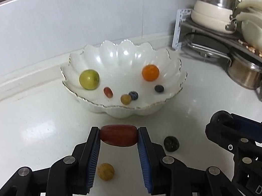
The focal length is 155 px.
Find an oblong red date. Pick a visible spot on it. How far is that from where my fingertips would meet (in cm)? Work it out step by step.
Where the fingertips would meet: at (117, 132), depth ≈ 13.1 cm
Oblong red date: at (118, 135), depth ≈ 11.4 cm
Ahead = object depth - fingertip depth = 11.4 - 13.1 = -1.7 cm
Right of the fingertips ≈ 0.1 cm
Down from the fingertips ≈ -0.2 cm
Distance = sqrt(ahead^2 + right^2 + down^2) = sqrt((-1.7)^2 + 0.1^2 + (-0.2)^2) = 1.7 cm
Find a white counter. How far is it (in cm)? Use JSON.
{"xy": [19, 135], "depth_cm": 27.1}
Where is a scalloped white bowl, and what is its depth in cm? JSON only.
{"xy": [120, 57], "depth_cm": 45.1}
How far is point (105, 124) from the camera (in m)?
0.302
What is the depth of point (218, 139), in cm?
11.2
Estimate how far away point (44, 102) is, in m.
0.350
